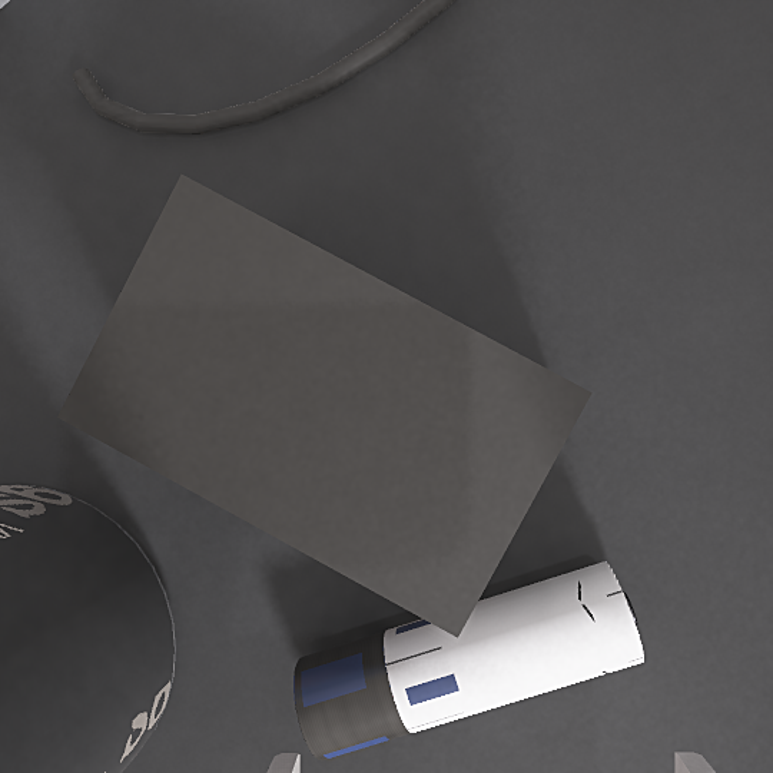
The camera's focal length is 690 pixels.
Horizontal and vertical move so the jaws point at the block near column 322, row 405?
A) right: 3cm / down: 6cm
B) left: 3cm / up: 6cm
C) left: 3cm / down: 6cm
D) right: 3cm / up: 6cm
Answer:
B) left: 3cm / up: 6cm
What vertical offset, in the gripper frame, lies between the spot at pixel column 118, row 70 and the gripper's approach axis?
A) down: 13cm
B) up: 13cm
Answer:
B) up: 13cm
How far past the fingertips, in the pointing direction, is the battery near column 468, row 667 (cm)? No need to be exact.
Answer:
2cm
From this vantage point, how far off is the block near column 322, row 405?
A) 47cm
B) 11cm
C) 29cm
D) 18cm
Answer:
B) 11cm
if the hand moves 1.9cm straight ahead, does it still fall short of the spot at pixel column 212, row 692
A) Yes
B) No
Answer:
A) Yes
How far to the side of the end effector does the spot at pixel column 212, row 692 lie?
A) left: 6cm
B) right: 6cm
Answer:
A) left: 6cm
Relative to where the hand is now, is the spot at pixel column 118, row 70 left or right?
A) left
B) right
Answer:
A) left
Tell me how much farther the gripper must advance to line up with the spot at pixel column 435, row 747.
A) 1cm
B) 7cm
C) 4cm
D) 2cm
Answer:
C) 4cm
